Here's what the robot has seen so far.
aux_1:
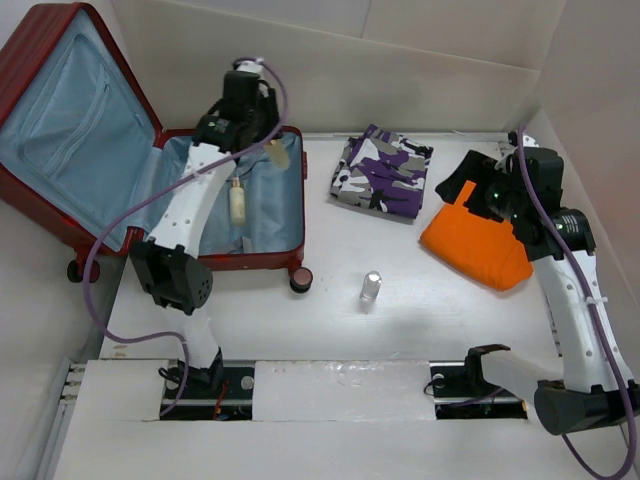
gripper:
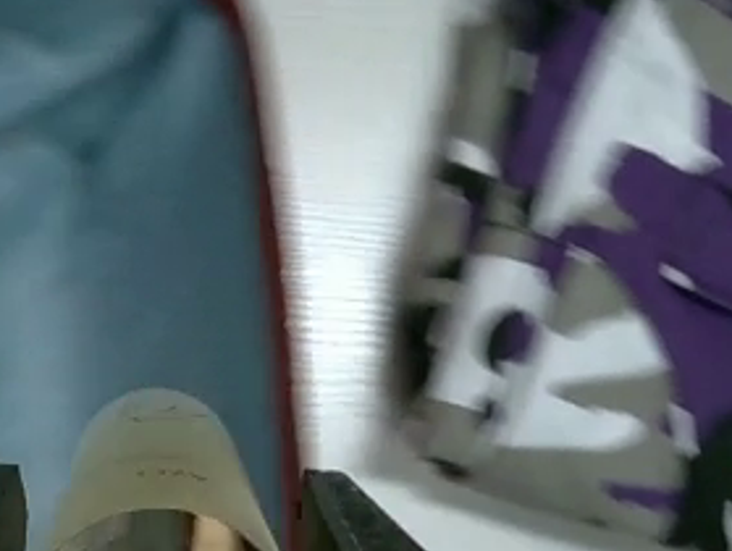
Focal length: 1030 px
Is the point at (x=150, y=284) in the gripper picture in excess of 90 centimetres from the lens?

no

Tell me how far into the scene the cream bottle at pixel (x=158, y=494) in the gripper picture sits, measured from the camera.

about 13.1 centimetres

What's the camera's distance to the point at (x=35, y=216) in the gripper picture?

about 41.1 centimetres

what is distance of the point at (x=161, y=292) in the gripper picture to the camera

about 40.1 centimetres

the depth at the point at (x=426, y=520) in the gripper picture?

about 45.9 centimetres

